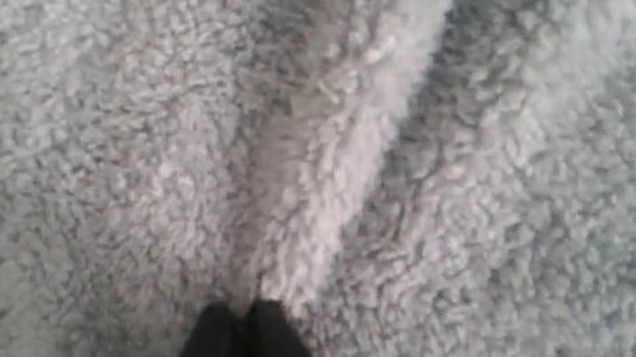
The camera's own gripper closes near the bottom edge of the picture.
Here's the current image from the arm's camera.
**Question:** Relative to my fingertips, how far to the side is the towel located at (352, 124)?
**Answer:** 1.8 centimetres right

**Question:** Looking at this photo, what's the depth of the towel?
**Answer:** 10.4 centimetres

